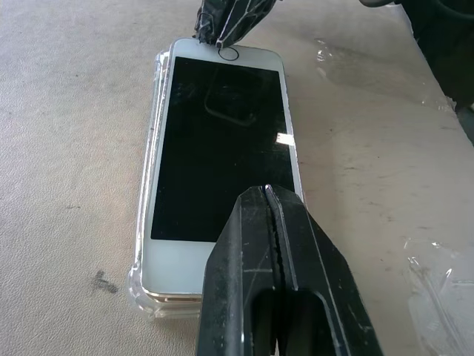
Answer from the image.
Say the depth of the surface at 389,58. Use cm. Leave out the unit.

20.9

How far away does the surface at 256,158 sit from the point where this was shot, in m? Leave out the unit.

0.124

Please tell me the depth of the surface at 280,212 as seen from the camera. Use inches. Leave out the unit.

2.9

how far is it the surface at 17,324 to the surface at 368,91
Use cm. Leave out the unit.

19.7

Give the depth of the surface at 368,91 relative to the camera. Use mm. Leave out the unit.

180

